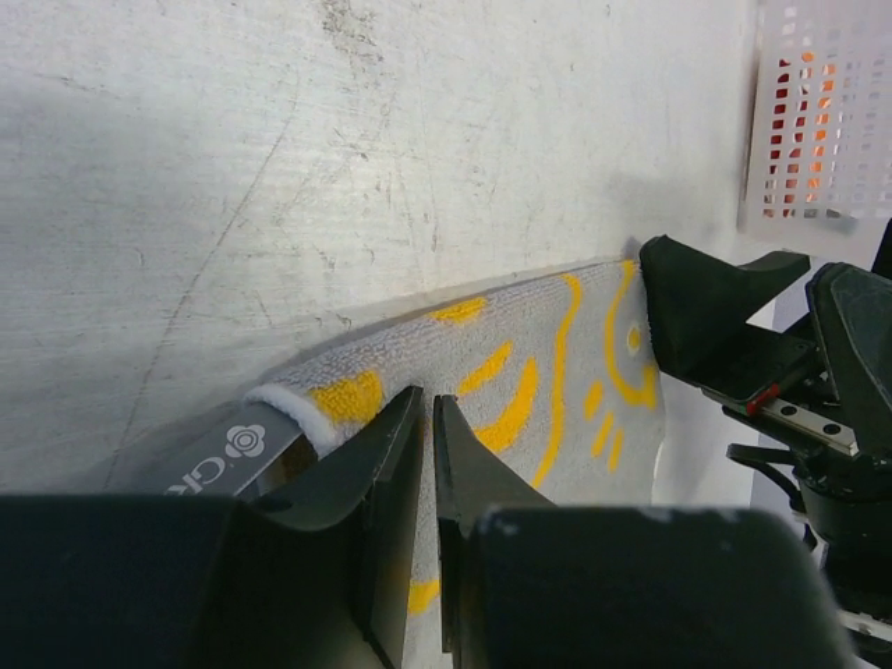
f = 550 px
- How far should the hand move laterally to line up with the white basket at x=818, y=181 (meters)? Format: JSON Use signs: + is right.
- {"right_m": 0.261}
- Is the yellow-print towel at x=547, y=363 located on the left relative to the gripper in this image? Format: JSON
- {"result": false}
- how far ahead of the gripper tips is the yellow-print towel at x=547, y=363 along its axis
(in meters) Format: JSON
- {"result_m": 0.045}
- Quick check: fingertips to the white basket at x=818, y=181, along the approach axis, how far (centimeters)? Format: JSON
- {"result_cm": 24.5}
